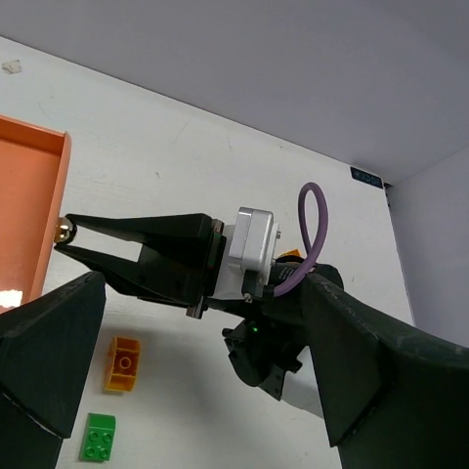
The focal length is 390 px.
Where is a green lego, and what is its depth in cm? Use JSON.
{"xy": [102, 425], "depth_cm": 45.1}
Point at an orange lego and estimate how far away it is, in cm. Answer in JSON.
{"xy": [121, 368], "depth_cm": 46.3}
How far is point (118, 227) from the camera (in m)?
0.304
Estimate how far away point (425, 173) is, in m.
0.922
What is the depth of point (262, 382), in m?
0.384
